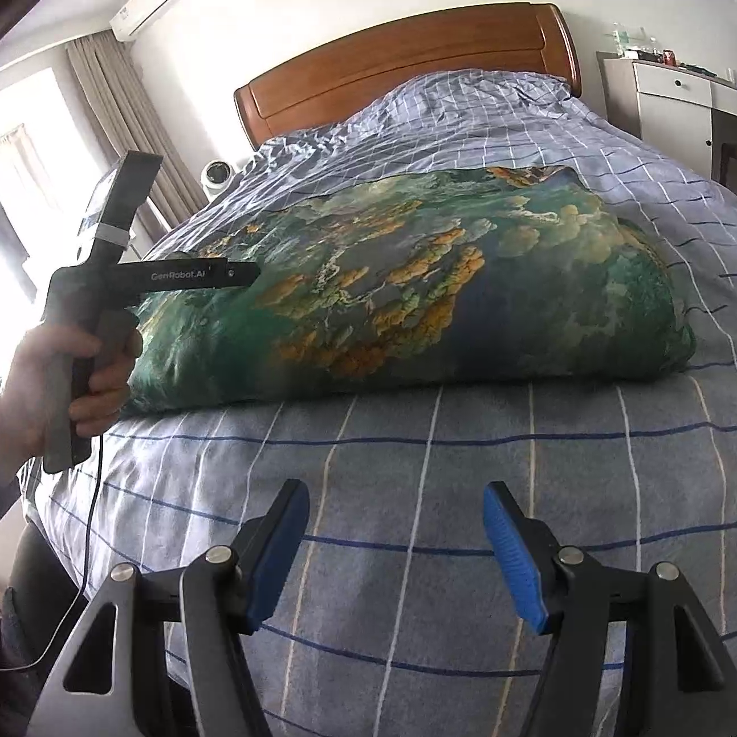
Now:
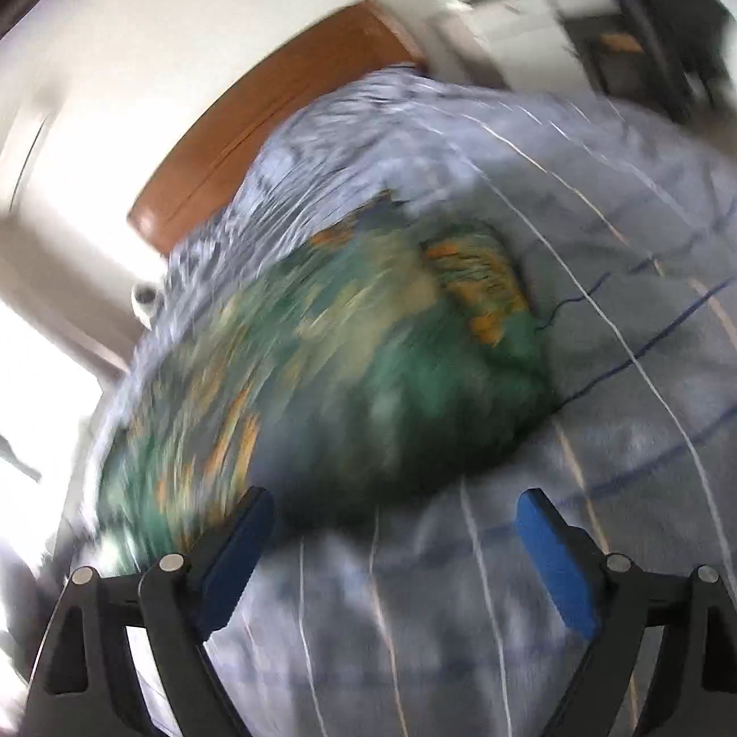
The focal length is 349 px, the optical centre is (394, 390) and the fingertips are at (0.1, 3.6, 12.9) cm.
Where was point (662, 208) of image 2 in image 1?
out of view
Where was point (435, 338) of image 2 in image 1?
[651, 269]
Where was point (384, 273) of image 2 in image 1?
[601, 213]
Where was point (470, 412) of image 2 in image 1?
[660, 338]
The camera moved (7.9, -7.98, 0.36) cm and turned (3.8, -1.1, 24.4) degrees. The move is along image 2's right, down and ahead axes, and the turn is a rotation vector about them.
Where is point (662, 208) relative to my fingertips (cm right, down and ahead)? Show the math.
Match in image 1: out of view, so can't triangulate
Depth ≈ 15.0 cm
Right of the camera ≈ 17.1 cm
Down from the camera ≈ -11.6 cm
Offset = (right, down, depth) - fingertips = (17.1, -11.6, 15.0) - (0.1, 3.6, 12.9) = (17.0, -15.2, 2.1) cm
Between the fingers? no
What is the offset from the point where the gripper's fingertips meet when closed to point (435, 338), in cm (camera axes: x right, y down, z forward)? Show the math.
Match in image 1: (651, 269)
Lens distortion: too large to triangulate
Depth ≈ 13.0 cm
Right of the camera = (x - centre x) × depth / focal length = (435 - 394) × 13.0 / 349 = 1.5 cm
Down from the camera = (y - centre y) × depth / focal length = (338 - 390) × 13.0 / 349 = -1.9 cm
Offset = (right, down, depth) - fingertips = (1.5, -1.9, 13.0) - (0.1, 3.6, 12.9) = (1.4, -5.5, 0.1) cm
Between the fingers? no
